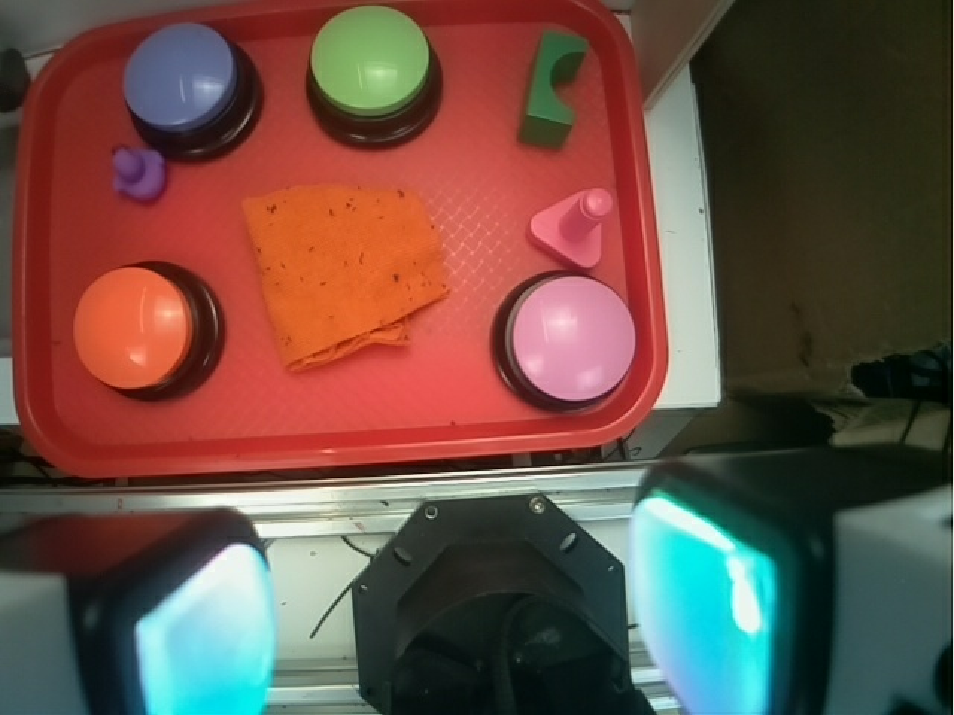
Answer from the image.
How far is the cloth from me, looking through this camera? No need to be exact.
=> 0.29 m
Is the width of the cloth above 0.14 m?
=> Nope
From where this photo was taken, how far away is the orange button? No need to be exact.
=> 0.26 m
